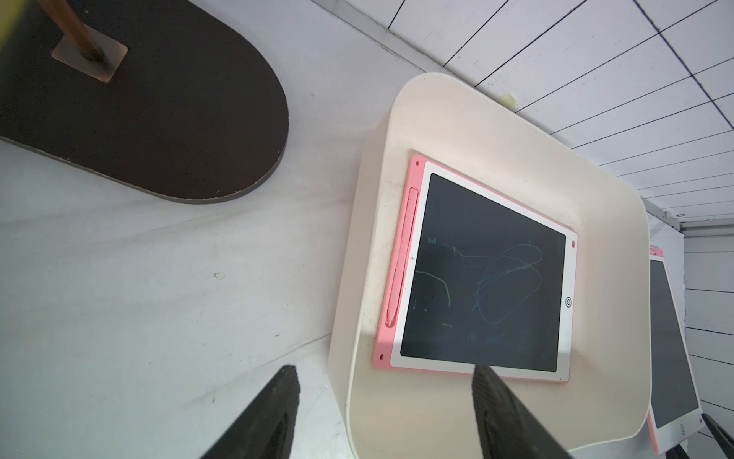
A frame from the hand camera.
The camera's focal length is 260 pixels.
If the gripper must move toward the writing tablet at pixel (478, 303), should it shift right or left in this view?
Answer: Right.
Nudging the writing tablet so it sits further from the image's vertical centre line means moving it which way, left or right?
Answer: Right.
